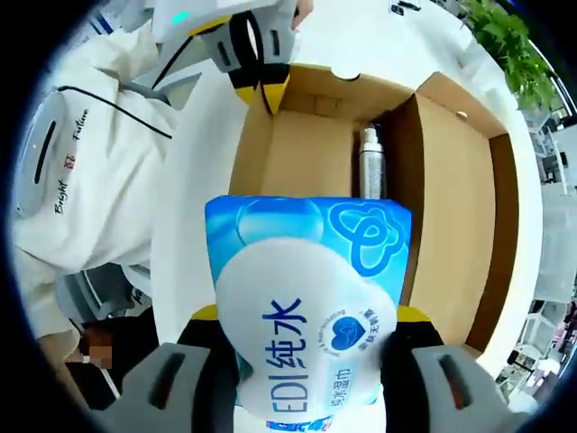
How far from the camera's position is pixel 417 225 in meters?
0.141

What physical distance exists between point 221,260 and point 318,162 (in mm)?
182

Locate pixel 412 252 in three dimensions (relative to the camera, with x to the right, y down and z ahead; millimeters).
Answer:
(93, 28, 142)

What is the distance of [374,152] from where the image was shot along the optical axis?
19.5 centimetres

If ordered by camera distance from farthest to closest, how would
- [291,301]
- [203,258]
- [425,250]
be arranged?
[203,258] → [425,250] → [291,301]

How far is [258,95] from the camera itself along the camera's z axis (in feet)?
0.460

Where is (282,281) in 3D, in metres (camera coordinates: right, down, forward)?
(-0.007, 0.021, 0.063)

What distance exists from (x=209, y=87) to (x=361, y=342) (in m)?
0.357

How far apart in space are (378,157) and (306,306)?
0.611 feet

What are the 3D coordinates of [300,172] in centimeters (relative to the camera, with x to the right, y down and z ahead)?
(-0.4, -5.6, 22.0)

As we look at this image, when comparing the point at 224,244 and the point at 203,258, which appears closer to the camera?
the point at 224,244

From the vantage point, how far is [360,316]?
0.063 m

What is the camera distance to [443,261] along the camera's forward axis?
137 millimetres

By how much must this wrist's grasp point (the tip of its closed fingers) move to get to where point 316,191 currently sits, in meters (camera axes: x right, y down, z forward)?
(0.004, -0.088, 0.093)

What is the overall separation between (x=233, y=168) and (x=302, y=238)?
9.1 centimetres

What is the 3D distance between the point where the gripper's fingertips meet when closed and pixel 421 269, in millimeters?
89

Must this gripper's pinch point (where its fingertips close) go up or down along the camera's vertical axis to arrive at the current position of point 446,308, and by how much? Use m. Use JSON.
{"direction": "down", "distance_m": 0.035}

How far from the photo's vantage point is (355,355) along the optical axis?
0.208 ft

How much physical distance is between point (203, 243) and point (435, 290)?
262mm

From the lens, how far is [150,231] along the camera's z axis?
21.2 cm

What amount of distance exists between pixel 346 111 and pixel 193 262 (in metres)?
0.274

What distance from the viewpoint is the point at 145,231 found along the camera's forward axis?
0.212 m

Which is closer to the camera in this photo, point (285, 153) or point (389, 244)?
point (389, 244)

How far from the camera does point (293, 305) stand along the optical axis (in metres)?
0.062

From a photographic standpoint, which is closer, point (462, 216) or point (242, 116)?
point (462, 216)

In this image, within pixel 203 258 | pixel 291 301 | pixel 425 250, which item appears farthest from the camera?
pixel 203 258

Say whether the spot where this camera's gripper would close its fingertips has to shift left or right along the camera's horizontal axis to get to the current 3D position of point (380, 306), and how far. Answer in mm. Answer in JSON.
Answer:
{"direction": "right", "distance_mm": 19}
